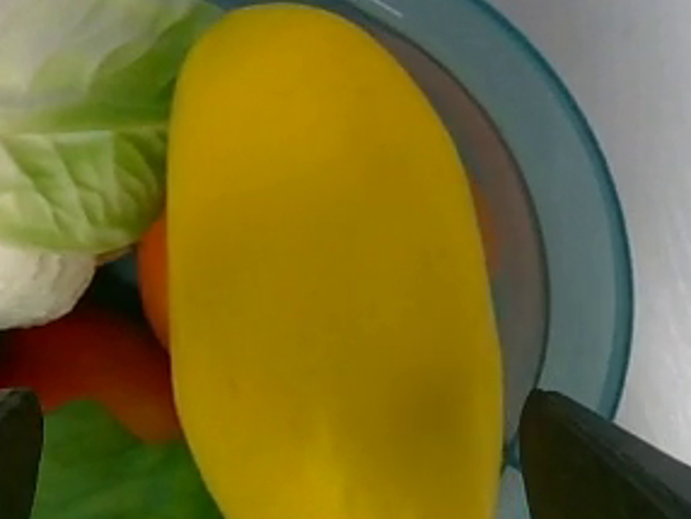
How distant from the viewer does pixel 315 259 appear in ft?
0.509

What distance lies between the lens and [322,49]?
163 mm

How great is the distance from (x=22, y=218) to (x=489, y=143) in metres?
0.095

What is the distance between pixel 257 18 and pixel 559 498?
97 mm

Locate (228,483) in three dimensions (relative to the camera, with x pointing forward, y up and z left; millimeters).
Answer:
(169, -41, 21)

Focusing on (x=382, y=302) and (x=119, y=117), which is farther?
(x=119, y=117)

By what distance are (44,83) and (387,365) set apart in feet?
0.293

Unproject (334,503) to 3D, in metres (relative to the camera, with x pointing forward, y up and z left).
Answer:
(0.158, -0.041, 0.002)

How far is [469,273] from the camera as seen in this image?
164 millimetres

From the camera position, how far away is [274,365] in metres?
0.158

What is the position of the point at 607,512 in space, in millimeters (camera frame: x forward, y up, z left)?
(112, -30, -31)

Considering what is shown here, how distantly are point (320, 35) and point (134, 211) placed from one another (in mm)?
61

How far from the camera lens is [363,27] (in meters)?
0.188

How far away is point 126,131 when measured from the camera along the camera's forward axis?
0.619 feet

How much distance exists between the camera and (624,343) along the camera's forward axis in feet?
0.622

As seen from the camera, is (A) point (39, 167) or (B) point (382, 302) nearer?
(B) point (382, 302)

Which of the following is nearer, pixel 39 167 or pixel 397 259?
pixel 397 259

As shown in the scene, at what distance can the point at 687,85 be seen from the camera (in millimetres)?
255

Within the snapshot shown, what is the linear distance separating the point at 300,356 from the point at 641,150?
141mm

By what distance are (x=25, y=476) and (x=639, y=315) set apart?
18.0 centimetres

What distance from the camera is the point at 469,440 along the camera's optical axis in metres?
0.163
